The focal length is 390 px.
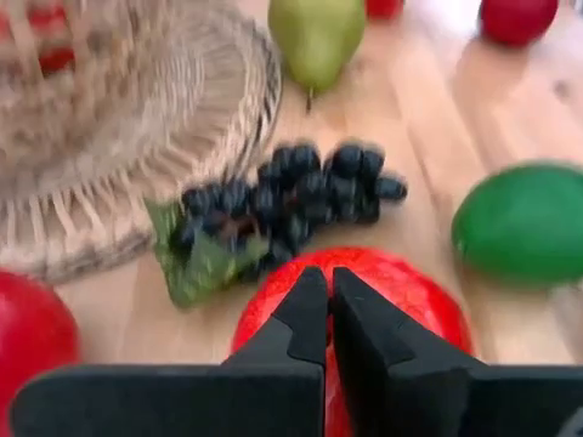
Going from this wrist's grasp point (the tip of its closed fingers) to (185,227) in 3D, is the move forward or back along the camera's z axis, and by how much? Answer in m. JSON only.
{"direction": "forward", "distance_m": 0.088}

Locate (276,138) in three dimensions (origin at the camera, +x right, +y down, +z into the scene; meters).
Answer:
(-0.012, -0.060, 0.298)

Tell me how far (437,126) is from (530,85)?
4.39 inches

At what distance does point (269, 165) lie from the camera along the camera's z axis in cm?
22.5

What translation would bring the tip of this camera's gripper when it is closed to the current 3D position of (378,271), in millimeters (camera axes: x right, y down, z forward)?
(16, -4, 7)

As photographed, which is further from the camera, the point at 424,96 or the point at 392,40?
the point at 392,40

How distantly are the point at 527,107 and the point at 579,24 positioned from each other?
176 millimetres

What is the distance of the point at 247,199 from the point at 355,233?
7.5cm

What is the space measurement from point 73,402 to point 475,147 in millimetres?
314

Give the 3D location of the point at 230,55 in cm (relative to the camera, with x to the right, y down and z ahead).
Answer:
(-5.6, -14.8, 35.7)

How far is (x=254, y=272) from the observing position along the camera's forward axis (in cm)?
20.6

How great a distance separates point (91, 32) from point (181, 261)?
0.12m

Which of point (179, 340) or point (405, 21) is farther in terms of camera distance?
point (405, 21)

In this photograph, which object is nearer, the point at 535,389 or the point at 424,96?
the point at 535,389

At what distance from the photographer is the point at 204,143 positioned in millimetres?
286

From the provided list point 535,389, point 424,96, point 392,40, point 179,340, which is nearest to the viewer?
point 535,389

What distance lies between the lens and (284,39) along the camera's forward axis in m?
0.32

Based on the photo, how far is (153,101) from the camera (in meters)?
0.31

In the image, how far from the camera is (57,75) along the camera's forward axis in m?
0.19

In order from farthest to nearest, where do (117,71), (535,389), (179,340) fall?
1. (117,71)
2. (179,340)
3. (535,389)

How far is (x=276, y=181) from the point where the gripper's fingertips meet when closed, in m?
0.12

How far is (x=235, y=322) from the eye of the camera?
0.21 metres

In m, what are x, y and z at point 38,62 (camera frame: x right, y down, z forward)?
(-0.118, -0.073, 0.181)

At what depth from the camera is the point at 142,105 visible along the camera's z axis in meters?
0.31

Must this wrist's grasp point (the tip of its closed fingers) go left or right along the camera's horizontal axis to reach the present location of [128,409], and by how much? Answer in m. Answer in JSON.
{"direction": "left", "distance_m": 0.025}

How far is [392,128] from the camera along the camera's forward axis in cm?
30.8

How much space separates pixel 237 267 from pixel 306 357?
12.6 centimetres
